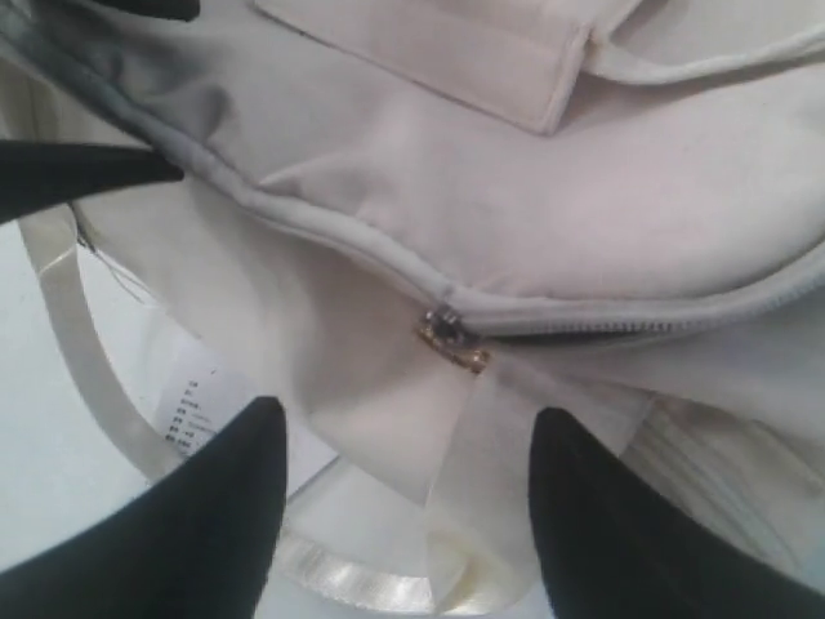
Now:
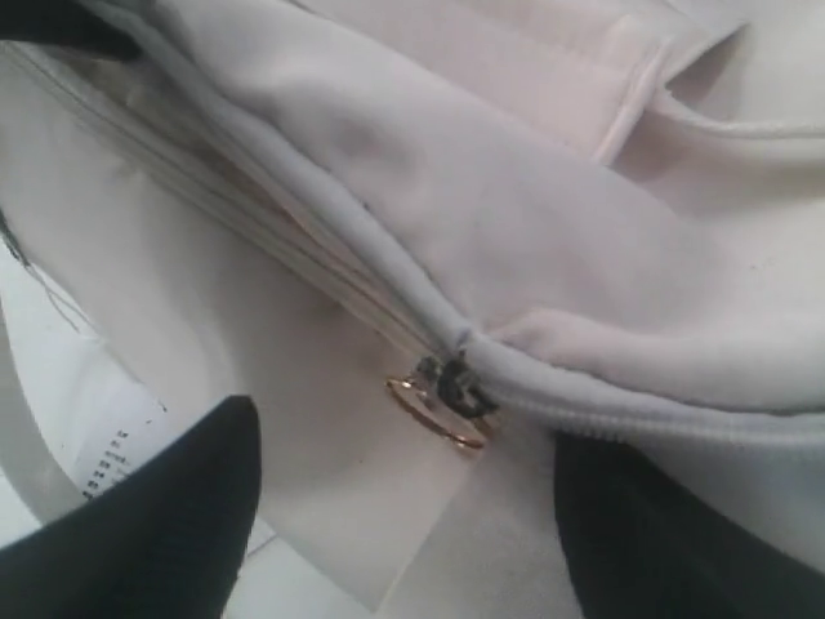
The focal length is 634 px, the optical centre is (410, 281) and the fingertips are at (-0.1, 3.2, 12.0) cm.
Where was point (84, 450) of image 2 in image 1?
[162, 401]
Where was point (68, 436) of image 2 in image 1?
[148, 390]
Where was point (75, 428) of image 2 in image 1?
[152, 383]
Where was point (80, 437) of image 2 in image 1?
[158, 390]
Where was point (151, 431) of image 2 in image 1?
[216, 378]
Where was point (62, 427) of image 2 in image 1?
[142, 384]
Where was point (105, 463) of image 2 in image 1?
[181, 410]
